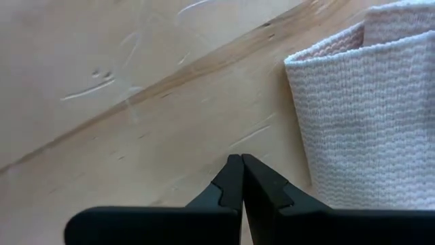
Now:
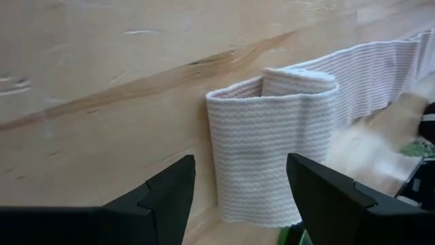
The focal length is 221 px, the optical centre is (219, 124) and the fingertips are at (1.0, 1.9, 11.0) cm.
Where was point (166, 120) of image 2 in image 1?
[240, 95]
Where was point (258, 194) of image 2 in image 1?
[364, 176]
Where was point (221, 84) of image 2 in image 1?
[303, 43]
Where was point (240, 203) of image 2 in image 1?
[339, 186]
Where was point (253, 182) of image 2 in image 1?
[356, 161]
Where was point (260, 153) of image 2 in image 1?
[363, 124]
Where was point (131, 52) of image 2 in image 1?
[194, 27]
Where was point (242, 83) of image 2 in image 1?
[333, 37]
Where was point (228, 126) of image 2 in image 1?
[315, 94]
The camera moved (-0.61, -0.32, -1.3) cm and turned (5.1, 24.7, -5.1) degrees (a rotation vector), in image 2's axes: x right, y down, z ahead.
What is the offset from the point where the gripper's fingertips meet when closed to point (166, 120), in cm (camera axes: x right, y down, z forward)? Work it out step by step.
Same point in image 1: (240, 95)
Lens distortion: small
Without the rotation = (240, 95) rotated by (-5.1, -24.7, 5.1) degrees = (144, 112)
Disparity in x = 144 − 166 = -22 px
Pixels from centre = 144 − 219 = -75 px
Depth = (focal length × move right − pixels from centre × move ahead) / disparity = (221 × (-0.61) − (-75) × (-1.3)) / (-22) = (-134.81 − 97.5) / (-22) = -232.31 / (-22) = 10.6 cm
Right of the camera = (x − centre x) × depth / focal length = (166 − 219) × 10.6 / 221 = -2.5 cm
Down from the camera = (y − centre y) × depth / focal length = (120 − 124) × 10.6 / 221 = -0.2 cm
Offset = (right, down, depth) − fingertips = (-2.5, -0.2, 10.6) − (1.0, 1.9, 11.0) = (-3.5, -2.1, -0.4) cm
Between the fingers? no
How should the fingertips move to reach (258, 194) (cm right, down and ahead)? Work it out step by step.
Same point in image 1: (364, 176)
Lens distortion: small
Without the rotation = (364, 176) rotated by (-5.1, -24.7, 5.1) degrees = (249, 195)
Disparity in x = 249 − 258 = -9 px, too small to triangulate
Depth ≈ 13.3 cm
Right of the camera = (x − centre x) × depth / focal length = (258 − 219) × 13.3 / 221 = 2.3 cm
Down from the camera = (y − centre y) × depth / focal length = (194 − 124) × 13.3 / 221 = 4.2 cm
Offset = (right, down, depth) − fingertips = (2.3, 4.2, 13.3) − (1.0, 1.9, 11.0) = (1.3, 2.3, 2.3) cm
Between the fingers? no
